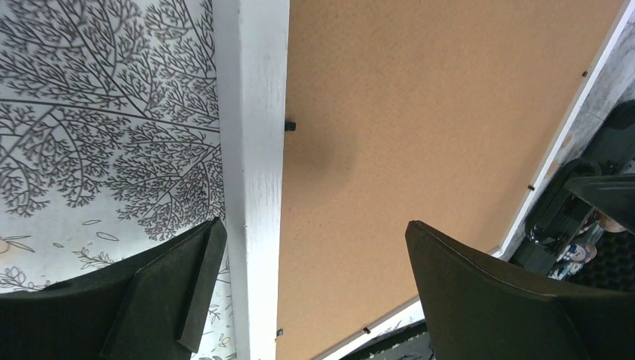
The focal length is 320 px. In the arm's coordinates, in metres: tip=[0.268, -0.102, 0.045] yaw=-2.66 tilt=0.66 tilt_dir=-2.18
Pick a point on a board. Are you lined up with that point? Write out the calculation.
Board: at (418, 112)
Spot straight below the gripper: (297, 207)
Gap right in the image ≈ 0.080 m
Gap up in the image ≈ 0.032 m
Image right, in the arm's axes = (cos(yaw), sin(yaw)) = (cos(-2.66), sin(-2.66)) = (-0.886, -0.463)
Image up, in the arm's axes = (-sin(yaw), cos(yaw)) = (0.463, -0.886)
Move = gap right · image right + gap up · image up = 0.080 · (-0.886, -0.463) + 0.032 · (0.463, -0.886) = (-0.056, -0.065) m
Goal = tip + move = (0.268, -0.102) + (-0.056, -0.065) = (0.212, -0.167) m
Distance to move = √((-0.056)² + (-0.065)²) = 0.086 m
Lined up (within 0.02 m)? 0.086 ≥ 0.02, so no
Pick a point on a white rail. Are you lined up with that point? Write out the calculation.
White rail: at (254, 151)
Spot straight below the gripper: (297, 207)
Gap right in the image ≈ -0.021 m
Gap up in the image ≈ 0.039 m
Image right, in the arm's axes = (cos(yaw), sin(yaw)) = (cos(-2.66), sin(-2.66)) = (-0.886, -0.463)
Image up, in the arm's axes = (-sin(yaw), cos(yaw)) = (0.463, -0.886)
Move = gap right · image right + gap up · image up = -0.021 · (-0.886, -0.463) + 0.039 · (0.463, -0.886) = (0.037, -0.025) m
Goal = tip + move = (0.268, -0.102) + (0.037, -0.025) = (0.305, -0.127) m
Distance to move = √(0.037² + (-0.025)²) = 0.045 m
Lined up (within 0.02 m)? 0.045 ≥ 0.02, so no
